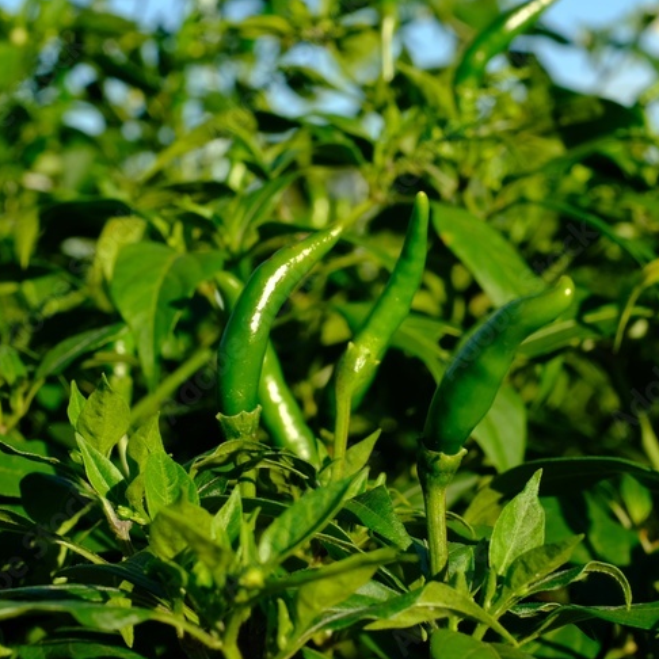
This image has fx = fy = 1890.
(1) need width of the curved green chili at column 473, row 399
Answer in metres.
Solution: 0.015m
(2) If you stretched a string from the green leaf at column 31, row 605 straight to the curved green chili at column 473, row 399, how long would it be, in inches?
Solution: 5.3in
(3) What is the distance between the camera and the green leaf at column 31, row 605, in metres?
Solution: 0.461m
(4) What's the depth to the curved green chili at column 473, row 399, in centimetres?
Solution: 52.1cm
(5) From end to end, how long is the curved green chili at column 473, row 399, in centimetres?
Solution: 8.8cm
